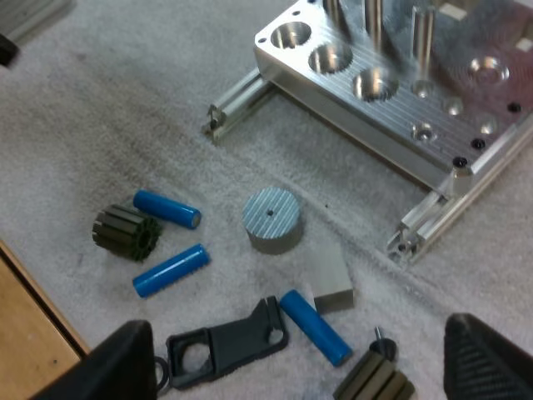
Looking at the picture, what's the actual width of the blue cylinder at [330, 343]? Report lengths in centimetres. 1.6
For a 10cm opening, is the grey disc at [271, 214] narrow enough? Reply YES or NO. YES.
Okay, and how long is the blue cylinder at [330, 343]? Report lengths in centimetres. 6.6
